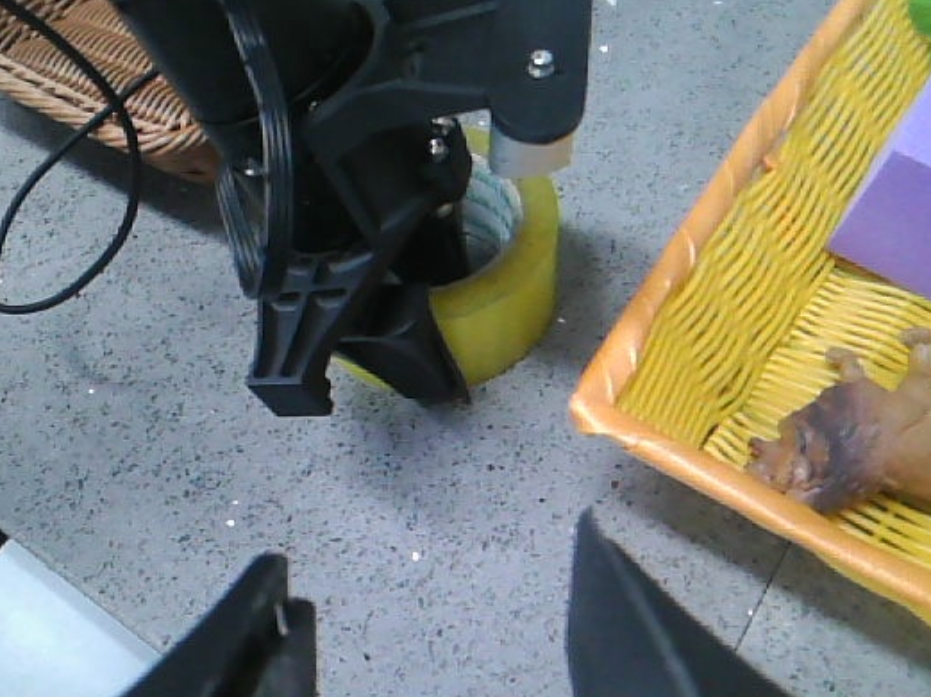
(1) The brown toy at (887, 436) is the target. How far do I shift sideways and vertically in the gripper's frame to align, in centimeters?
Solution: Right by 14.8 centimeters, then down by 5.0 centimeters.
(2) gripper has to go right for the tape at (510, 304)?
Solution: Yep.
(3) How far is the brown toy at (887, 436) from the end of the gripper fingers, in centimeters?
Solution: About 22.7 centimeters.
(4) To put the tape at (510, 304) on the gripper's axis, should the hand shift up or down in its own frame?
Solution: Down.
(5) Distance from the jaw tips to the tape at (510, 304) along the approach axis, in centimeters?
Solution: Approximately 22.4 centimeters.
